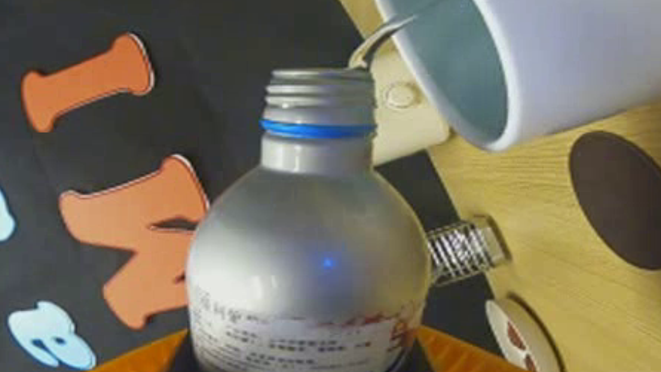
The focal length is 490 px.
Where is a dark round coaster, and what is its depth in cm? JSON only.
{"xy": [623, 191], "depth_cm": 20.4}
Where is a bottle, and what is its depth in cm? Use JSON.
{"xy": [306, 268], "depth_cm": 9.9}
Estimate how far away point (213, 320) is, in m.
0.107
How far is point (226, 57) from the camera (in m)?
0.834
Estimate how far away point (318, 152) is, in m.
0.108
